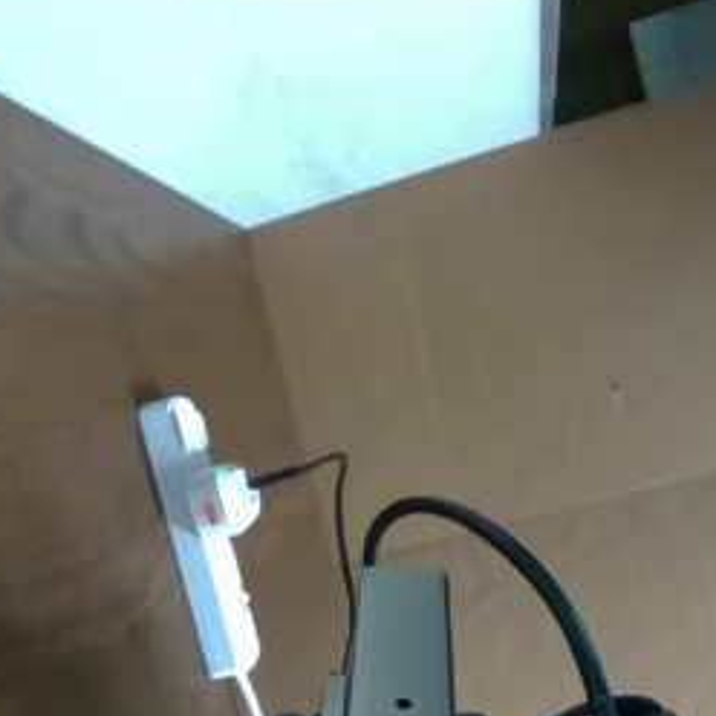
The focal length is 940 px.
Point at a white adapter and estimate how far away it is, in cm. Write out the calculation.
Location: (206, 492)
Opposite edges: (180, 397), (256, 661)
Span in pixels = sqrt((256 - 180)**2 + (661 - 397)**2) = 275 px
True span ~ 20.4 cm
Depth = focal length * true span / span in pixels = 940 * 20.4 / 275 = 69.7 cm
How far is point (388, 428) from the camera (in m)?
1.08
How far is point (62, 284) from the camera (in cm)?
61.2
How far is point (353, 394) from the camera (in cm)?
109.0
